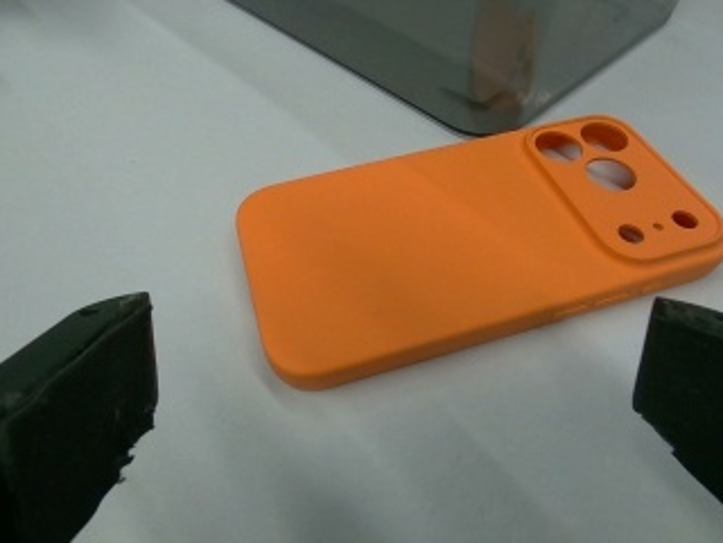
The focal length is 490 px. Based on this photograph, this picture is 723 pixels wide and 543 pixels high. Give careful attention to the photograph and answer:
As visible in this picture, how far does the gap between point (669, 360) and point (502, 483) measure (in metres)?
0.059

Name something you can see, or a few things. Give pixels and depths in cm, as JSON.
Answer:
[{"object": "phone case", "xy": [477, 256], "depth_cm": 15.2}]

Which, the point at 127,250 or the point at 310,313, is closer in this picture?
the point at 310,313

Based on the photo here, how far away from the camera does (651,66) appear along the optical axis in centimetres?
23.2

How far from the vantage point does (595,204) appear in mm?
162

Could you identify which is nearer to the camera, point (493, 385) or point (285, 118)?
point (493, 385)

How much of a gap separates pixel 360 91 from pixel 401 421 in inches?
5.89

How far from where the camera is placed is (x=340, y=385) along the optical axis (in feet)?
0.457

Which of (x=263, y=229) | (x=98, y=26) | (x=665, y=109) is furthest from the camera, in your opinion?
(x=98, y=26)

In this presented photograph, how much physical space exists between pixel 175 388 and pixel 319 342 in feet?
0.146

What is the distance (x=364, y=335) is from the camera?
0.449 ft

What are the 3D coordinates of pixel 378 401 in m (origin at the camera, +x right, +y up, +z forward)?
(0.005, -0.036, 0.138)

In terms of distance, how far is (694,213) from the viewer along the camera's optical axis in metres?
0.160

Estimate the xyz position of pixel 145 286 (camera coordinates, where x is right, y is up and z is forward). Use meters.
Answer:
(-0.072, -0.005, 0.160)

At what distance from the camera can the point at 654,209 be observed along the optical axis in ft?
0.530

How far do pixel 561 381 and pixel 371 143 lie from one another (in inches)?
4.51

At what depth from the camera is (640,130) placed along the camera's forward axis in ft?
0.675

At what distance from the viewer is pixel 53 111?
0.712 feet
